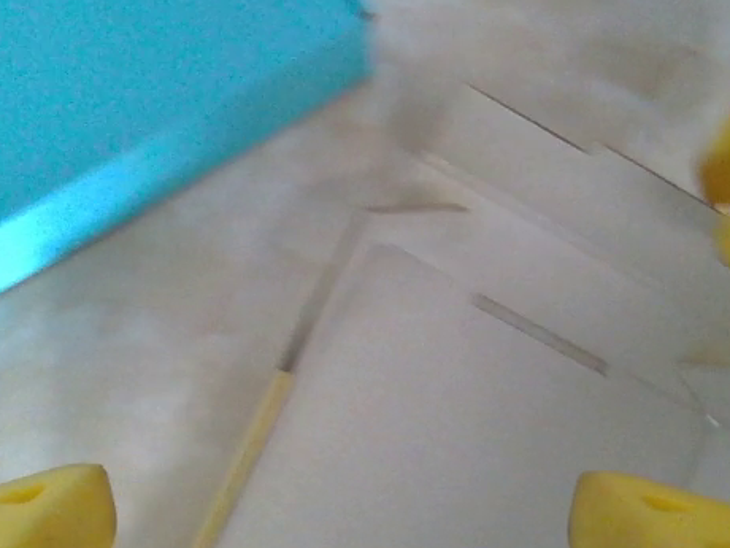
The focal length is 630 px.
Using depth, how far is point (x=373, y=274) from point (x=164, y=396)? About 7.9 centimeters.
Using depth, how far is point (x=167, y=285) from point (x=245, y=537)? About 8.3 centimeters.
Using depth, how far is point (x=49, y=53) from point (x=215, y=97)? About 5.1 centimeters.
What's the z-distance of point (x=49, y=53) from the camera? About 18.1 centimeters.
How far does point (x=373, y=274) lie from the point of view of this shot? About 21.2 centimeters.
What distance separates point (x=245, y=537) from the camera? About 18.8 centimeters.
